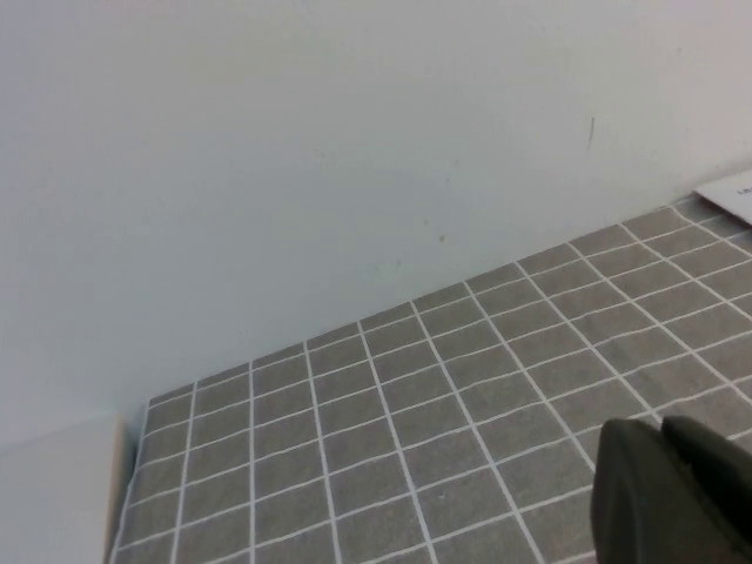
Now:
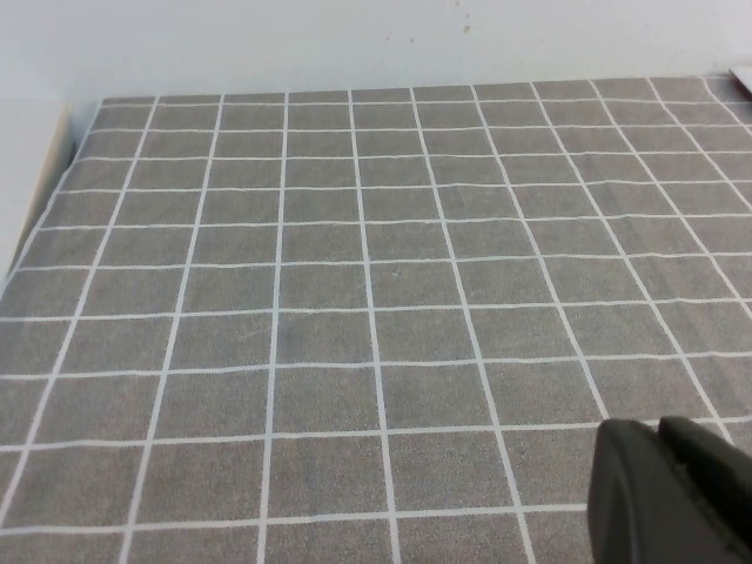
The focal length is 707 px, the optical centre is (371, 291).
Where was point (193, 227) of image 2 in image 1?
[249, 504]
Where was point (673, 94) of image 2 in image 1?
[649, 231]
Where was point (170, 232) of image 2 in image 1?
[231, 516]
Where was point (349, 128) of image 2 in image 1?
[366, 358]
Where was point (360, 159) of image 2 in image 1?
[382, 385]
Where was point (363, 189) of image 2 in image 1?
[392, 415]
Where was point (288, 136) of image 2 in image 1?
[315, 383]
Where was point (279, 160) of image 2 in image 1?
[311, 410]
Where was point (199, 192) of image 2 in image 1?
[248, 466]
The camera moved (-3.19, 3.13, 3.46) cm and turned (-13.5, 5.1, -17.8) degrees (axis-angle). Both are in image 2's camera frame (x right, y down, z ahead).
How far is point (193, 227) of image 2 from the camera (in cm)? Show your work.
Match in image 1: (249, 504)
Lens distortion: small
Without the rotation = (249, 504) rotated by (13.5, -5.1, 17.8) degrees = (156, 281)
Disparity in y = 281 - 227 = 54 px
Pixels from centre = 281 - 291 = -10 px
Depth = (focal length × move down - pixels from centre × move ahead) / disparity = (707 × 3.13 - (-10) × 3.46) / 54 = (2212.91 - (-34.6)) / 54 = 2247.51 / 54 = 41.6 cm
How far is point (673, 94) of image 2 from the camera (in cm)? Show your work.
Match in image 1: (649, 231)
Lens distortion: small
Without the rotation = (649, 231) rotated by (13.5, -5.1, 17.8) degrees = (618, 145)
Disparity in x = 618 - 673 = -55 px
Pixels from centre = 618 - 371 = 247 px
Depth = (focal length × move right - pixels from centre × move ahead) / disparity = (707 × (-3.19) - 247 × 3.46) / (-55) = (-2255.33 - 854.62) / (-55) = -3109.95 / (-55) = 56.5 cm
